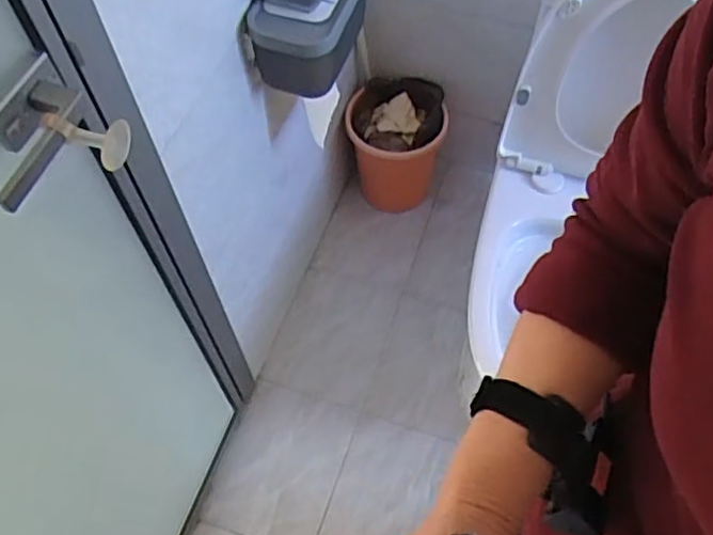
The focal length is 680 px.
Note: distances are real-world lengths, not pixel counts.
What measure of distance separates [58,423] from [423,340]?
75.3 centimetres

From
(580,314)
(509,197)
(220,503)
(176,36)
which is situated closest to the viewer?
(580,314)

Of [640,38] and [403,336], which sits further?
[403,336]

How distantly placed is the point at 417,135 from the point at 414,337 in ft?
1.45

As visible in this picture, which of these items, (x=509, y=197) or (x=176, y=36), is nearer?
(x=176, y=36)

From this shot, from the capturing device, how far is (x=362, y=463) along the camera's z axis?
4.416 feet

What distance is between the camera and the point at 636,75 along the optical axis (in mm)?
1037

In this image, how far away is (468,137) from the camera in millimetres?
1505

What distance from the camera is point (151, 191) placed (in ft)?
2.66

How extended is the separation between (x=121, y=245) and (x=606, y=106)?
897mm

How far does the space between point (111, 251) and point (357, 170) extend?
1.754ft

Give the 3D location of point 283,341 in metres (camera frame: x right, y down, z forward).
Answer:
(-0.154, 0.154, 1.464)

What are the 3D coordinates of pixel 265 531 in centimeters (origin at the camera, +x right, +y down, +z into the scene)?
(-16.8, 48.8, 130.5)

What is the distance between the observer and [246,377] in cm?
135.3

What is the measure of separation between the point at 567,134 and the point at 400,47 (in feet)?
1.56

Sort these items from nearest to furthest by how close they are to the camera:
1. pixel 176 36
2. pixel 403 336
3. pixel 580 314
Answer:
pixel 580 314 → pixel 176 36 → pixel 403 336

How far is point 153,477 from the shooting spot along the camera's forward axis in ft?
4.65

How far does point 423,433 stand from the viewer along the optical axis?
1.38 meters

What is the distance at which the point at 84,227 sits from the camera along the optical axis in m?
1.25

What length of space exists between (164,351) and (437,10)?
34.94 inches

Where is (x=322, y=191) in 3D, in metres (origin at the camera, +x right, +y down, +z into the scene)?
(-0.070, -0.163, 1.439)

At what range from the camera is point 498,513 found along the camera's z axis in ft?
1.21

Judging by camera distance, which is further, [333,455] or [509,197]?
[333,455]
